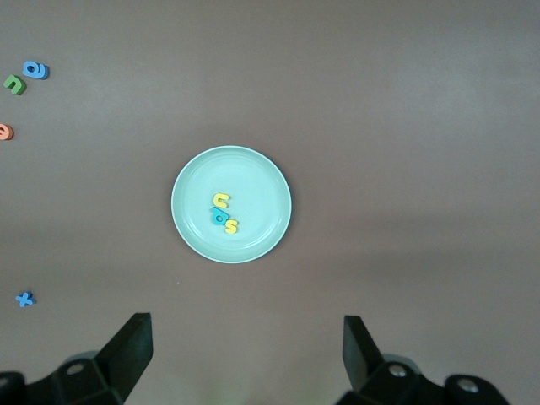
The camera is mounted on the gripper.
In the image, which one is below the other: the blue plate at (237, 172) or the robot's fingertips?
the robot's fingertips
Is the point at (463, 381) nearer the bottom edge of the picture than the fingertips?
yes
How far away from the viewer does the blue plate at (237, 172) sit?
54.9 cm
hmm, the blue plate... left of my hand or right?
left
